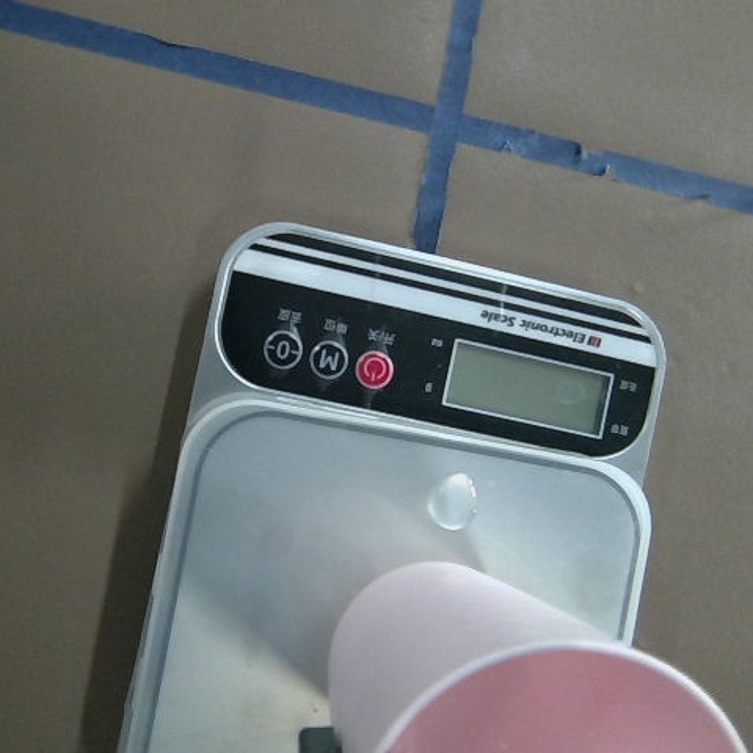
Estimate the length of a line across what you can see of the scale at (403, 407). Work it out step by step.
True size: about 15.0 cm
Edge pixels: (175, 480), (640, 579)
Apparent size = sqrt((640 - 175)^2 + (579 - 480)^2) = 475 px
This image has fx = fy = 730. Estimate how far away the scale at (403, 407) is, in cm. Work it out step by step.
Distance from the camera = focal length * true size / apparent size = 730 * 15.0 / 475 = 23.1 cm
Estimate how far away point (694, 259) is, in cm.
25.7
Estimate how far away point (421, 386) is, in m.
0.23
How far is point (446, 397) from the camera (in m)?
0.23
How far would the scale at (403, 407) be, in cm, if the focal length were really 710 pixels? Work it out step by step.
Distance from the camera = focal length * true size / apparent size = 710 * 15.0 / 475 = 22.4 cm
